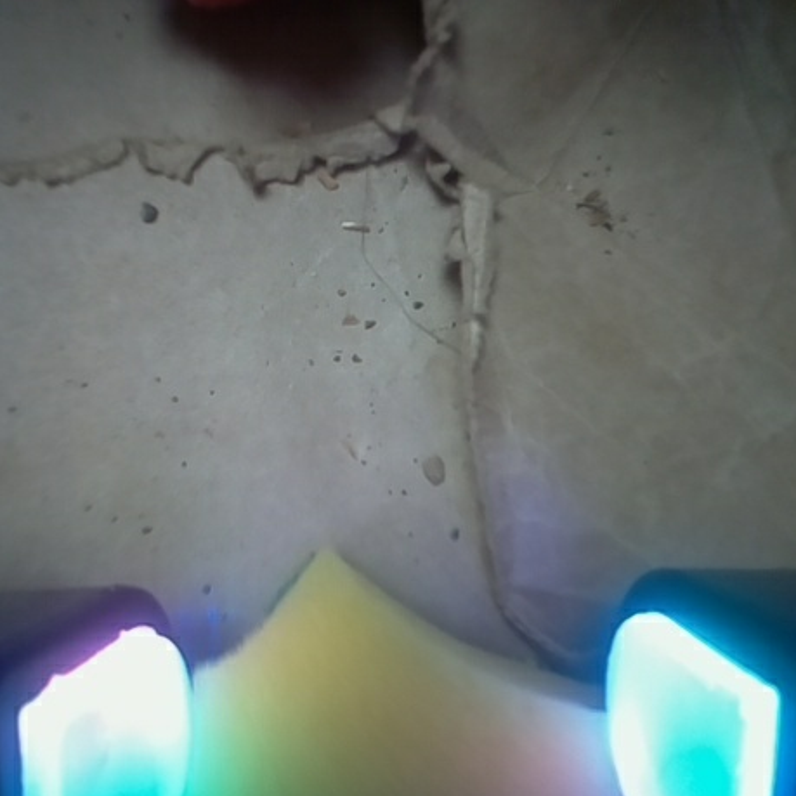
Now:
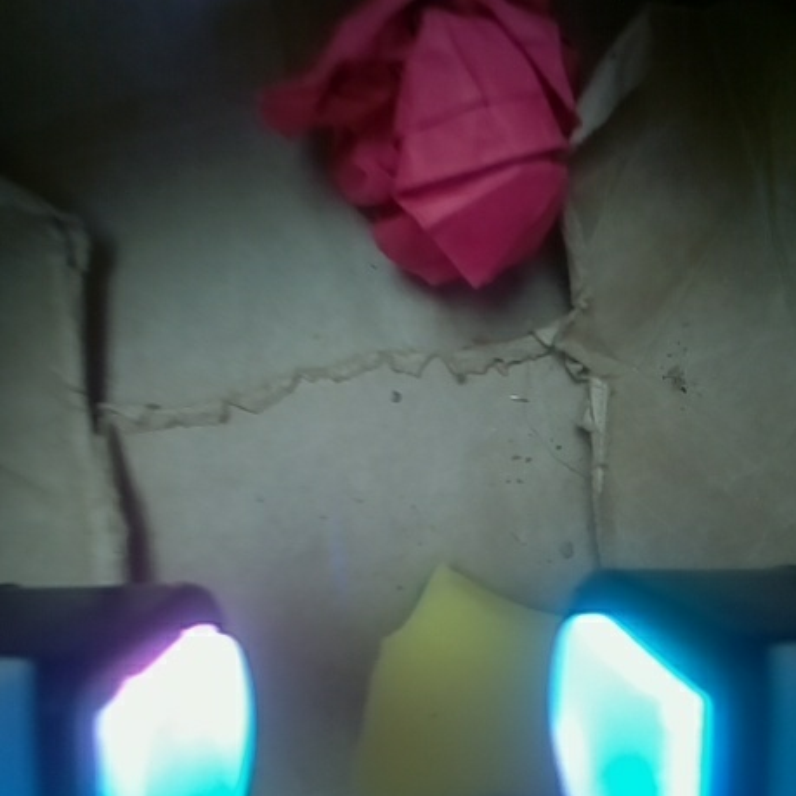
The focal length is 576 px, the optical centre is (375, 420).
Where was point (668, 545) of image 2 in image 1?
[591, 462]
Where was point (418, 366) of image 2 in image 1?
[188, 166]
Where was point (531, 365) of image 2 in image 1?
[373, 173]
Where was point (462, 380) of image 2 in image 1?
[261, 192]
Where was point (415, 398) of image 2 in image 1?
[181, 216]
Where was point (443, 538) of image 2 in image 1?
[224, 450]
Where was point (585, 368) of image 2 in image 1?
[454, 171]
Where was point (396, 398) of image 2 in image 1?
[149, 215]
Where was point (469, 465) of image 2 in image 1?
[271, 330]
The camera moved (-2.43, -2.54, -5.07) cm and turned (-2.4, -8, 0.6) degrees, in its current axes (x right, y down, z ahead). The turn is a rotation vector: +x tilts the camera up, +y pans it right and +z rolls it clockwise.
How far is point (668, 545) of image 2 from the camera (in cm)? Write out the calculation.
Same point in image 1: (591, 462)
Lens distortion: small
With the camera's turn undone = (591, 462) rotated by (2.4, 8, -0.6) degrees = (688, 437)
Parallax in y = 437 − 545 = -108 px
Pixels from centre = 437 − 420 = 17 px
Depth = (focal length × move down − pixels from centre × move ahead) / parallax = (576 × (-2.54) − 17 × (-5.07)) / (-108) = (-1463.04 − (-86.19)) / (-108) = -1376.85 / (-108) = 12.7 cm
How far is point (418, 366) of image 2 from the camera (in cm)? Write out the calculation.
Same point in image 1: (188, 166)
Lens distortion: small
With the camera's turn undone = (188, 166) rotated by (2.4, 8, -0.6) degrees = (268, 148)
Parallax in y = 148 − 366 = -218 px
Pixels from centre = 148 − 420 = -272 px
Depth = (focal length × move down − pixels from centre × move ahead) / parallax = (576 × (-2.54) − (-272) × (-5.07)) / (-218) = (-1463.04 − 1379.04) / (-218) = -2842.08 / (-218) = 13.0 cm
